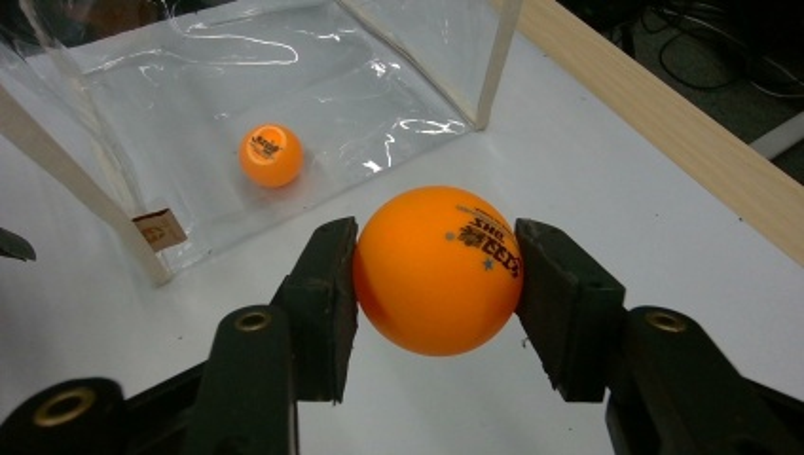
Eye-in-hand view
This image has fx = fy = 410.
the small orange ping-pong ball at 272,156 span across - 3.7cm
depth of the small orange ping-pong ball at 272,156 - 25.1cm
